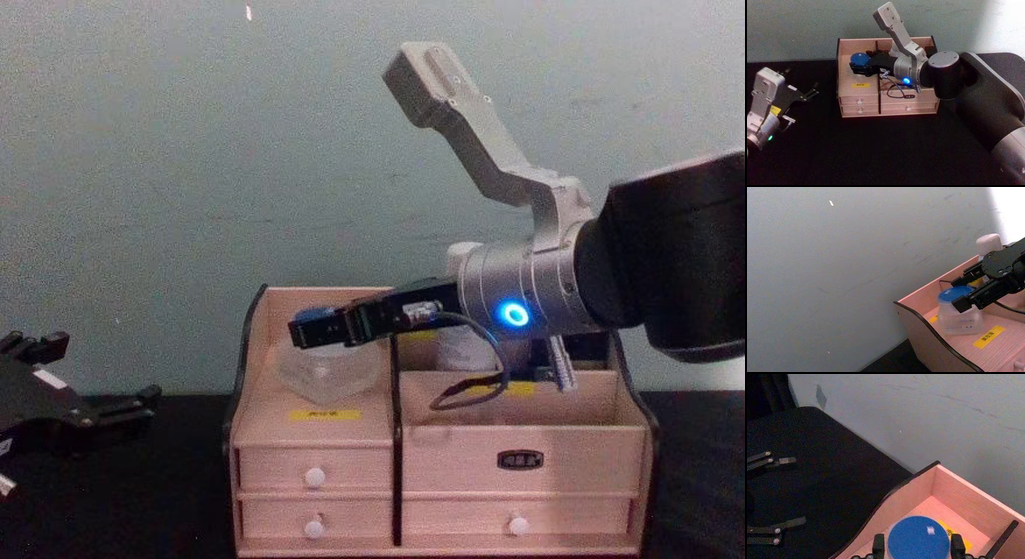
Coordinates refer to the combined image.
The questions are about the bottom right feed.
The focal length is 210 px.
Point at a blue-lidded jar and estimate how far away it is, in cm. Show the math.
Position in the image: (918, 542)
Edge pixels: (888, 535), (948, 551)
Size in pixels = sqrt((948 - 888)**2 + (551 - 535)**2) = 62 px
Real size ~ 4.5 cm
Distance = focal length * real size / size in pixels = 210 * 4.5 / 62 = 15.2 cm
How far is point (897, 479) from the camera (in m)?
0.438
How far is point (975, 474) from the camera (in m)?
0.340
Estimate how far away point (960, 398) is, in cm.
29.5
